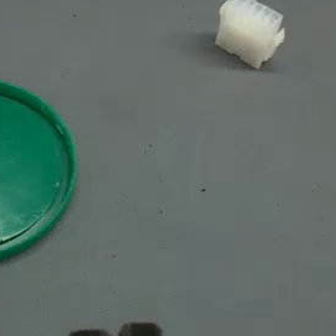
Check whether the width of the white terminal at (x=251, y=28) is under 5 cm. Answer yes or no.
yes

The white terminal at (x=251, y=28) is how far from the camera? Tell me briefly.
32.5 cm from the camera.

